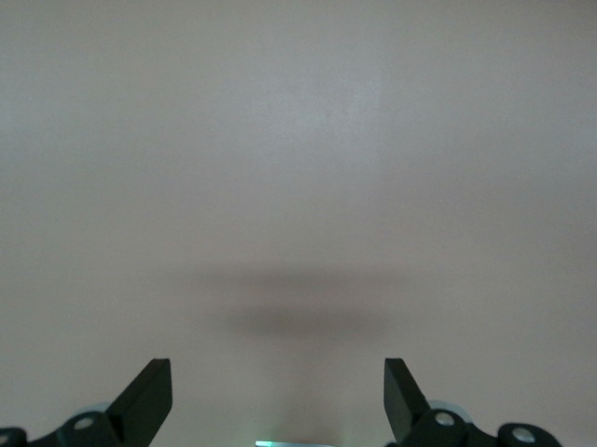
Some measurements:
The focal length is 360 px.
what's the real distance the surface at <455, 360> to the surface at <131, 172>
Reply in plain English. They're about 63 centimetres apart.
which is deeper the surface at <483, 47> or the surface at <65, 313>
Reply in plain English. the surface at <65, 313>
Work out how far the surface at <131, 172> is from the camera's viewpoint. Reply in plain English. Somewhere near 59 centimetres.
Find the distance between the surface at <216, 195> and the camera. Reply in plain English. Around 59 centimetres.
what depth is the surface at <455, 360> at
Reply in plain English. Approximately 62 centimetres.
